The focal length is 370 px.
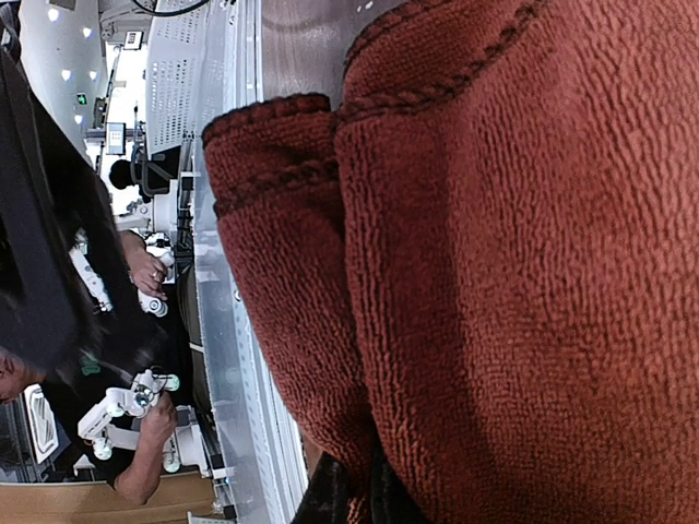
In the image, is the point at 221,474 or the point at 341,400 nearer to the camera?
the point at 341,400

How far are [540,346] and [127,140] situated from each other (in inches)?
174.43

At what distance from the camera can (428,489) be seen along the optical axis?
0.07m

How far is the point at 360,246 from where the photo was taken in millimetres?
80

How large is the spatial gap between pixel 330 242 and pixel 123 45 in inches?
182.36

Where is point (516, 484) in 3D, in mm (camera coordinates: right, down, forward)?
(34, 48, 64)

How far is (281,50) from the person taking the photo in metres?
0.19

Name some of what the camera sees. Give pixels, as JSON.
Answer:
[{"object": "person", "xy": [147, 464]}]

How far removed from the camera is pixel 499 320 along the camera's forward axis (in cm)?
6.9

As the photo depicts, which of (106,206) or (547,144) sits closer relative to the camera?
(547,144)

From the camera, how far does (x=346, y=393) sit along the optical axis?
0.08m

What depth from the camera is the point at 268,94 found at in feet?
0.69

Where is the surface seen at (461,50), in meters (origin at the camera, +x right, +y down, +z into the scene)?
(0.025, -0.048, 0.074)

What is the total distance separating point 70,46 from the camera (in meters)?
2.52

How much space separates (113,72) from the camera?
3.19 meters

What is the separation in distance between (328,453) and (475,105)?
0.09 m

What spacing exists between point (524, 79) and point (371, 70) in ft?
0.12

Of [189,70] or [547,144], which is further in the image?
[189,70]
